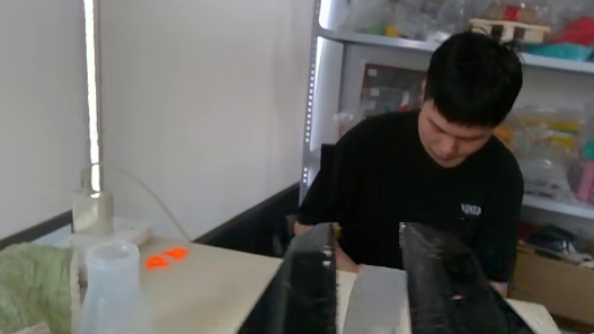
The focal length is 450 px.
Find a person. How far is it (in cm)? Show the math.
Position in the image: (462, 170)
Edges: (336, 142), (517, 164)
Size in pixels = √((517 - 336)² + (164 - 142)²) = 182 px
Real size ≈ 41.5 cm
Distance from the camera = focal length · real size / size in pixels = 450 · 41.5 / 182 = 102.6 cm
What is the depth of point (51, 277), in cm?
50.0
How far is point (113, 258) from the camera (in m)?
0.423
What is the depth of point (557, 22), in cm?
152.7
